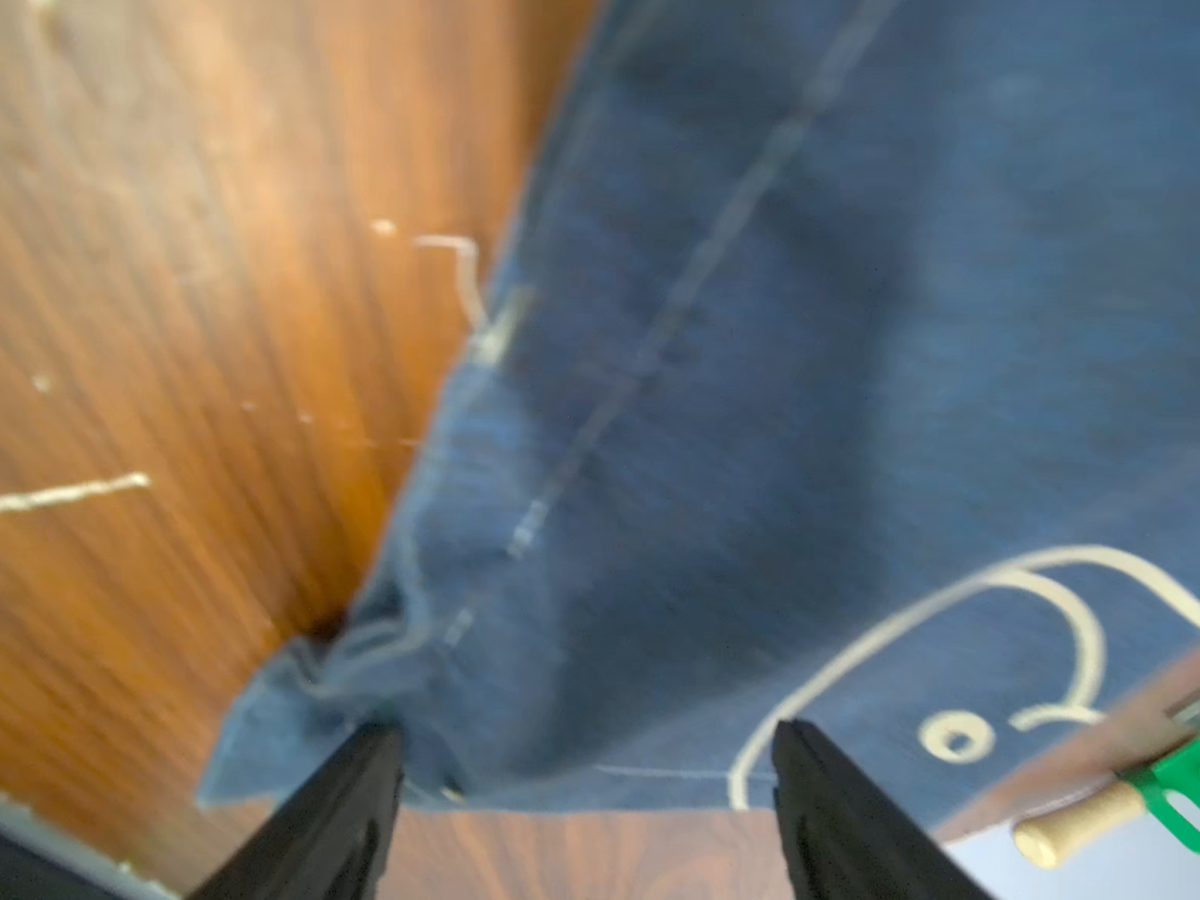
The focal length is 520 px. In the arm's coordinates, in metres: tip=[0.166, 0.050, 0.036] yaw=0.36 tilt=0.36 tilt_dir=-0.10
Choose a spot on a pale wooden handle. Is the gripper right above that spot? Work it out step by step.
Pale wooden handle: pixel (1061, 831)
Where the gripper would land: (546, 653)
Error right in the image: about 0.305 m
Error up in the image: about -0.247 m
Image right, in the arm's axes = (cos(yaw), sin(yaw)) = (cos(0.36), sin(0.36)) = (0.936, 0.352)
Image up, in the arm's axes = (-sin(yaw), cos(yaw)) = (-0.352, 0.936)
Move = error right * image right + error up * image up = 0.305 * (0.936, 0.352) + (-0.247) * (-0.352, 0.936) = (0.372, -0.124) m
Goal = tip + move = (0.166, 0.050) + (0.372, -0.124) = (0.538, -0.074) m
Length of the move = sqrt(0.372^2 + (-0.124)^2) = 0.392 m
Lined up (within 0.02 m)? 0.392 >= 0.02, so no
